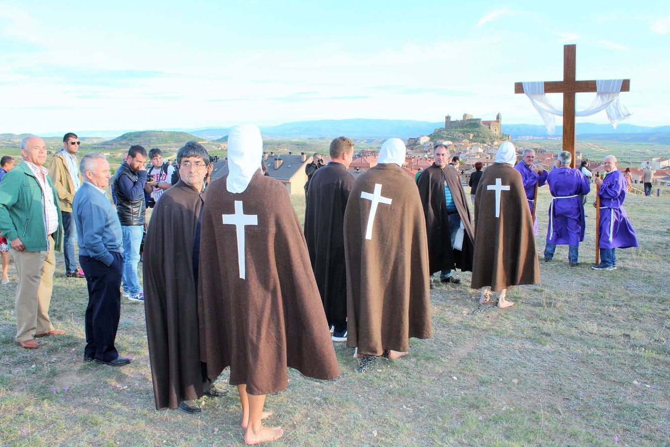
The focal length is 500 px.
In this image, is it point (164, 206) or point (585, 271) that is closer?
point (164, 206)

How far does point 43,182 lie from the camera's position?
17.1ft

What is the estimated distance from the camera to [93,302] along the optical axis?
177 inches

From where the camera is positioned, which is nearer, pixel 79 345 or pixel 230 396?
pixel 230 396

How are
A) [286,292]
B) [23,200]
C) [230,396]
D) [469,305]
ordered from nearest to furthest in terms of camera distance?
[286,292] → [230,396] → [23,200] → [469,305]

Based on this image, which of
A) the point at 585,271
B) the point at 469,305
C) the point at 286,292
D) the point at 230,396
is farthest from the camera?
the point at 585,271

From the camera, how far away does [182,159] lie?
11.6ft

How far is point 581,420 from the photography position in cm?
372

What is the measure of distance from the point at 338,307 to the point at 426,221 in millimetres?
2403

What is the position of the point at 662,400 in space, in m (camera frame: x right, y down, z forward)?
(2.63, 1.42, 4.00)

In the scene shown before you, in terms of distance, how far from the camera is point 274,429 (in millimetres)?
3532

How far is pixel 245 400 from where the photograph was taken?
3.62 meters

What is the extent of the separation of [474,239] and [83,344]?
4.93m

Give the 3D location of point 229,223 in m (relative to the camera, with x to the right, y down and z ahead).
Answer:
(-0.68, 0.00, 3.22)

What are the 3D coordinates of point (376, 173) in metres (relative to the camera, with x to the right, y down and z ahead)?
(0.38, -0.46, 4.53)

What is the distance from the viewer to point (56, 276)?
7.61 meters

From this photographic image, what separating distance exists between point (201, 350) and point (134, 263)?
3389 millimetres

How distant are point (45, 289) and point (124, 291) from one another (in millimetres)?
1816

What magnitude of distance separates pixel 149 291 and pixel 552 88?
7.45 m

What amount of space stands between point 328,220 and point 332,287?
2.32 feet

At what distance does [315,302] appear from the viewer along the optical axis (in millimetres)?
3334

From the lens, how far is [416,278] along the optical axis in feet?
15.2

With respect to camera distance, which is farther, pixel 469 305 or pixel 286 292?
pixel 469 305
